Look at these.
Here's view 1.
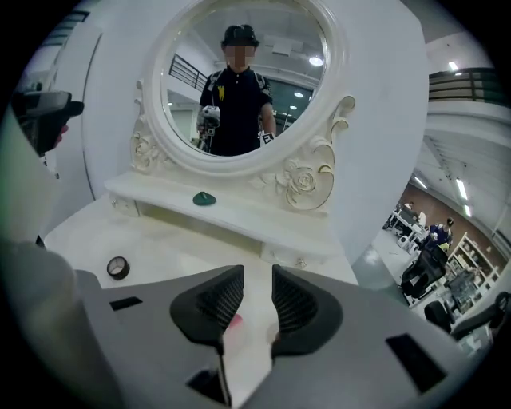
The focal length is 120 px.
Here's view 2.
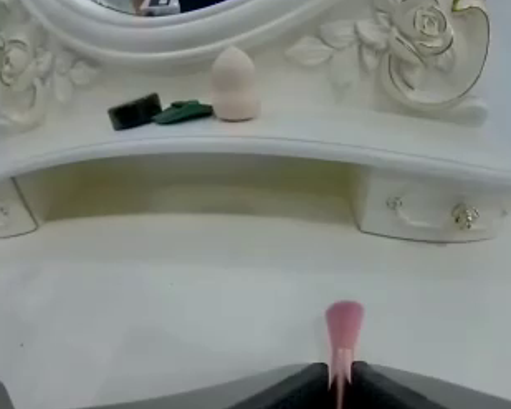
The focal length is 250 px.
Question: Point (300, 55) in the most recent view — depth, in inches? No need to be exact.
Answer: 10

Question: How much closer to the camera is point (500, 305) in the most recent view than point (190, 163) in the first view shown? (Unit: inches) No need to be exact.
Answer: 6

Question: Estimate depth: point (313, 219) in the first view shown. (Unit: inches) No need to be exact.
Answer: 13

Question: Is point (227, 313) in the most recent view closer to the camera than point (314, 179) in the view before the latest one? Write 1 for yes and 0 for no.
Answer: 1

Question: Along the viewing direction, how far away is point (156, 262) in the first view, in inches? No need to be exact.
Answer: 8

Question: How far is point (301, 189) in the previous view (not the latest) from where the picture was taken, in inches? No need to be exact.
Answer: 11

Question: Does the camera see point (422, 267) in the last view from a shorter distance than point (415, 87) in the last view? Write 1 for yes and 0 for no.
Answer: 1

